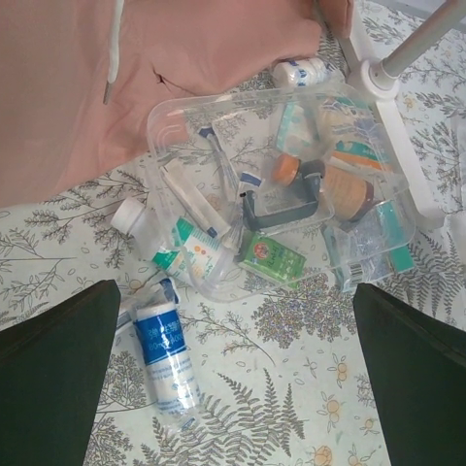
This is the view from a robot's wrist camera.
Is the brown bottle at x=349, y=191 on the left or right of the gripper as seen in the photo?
right
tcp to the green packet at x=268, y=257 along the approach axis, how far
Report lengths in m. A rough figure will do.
0.15
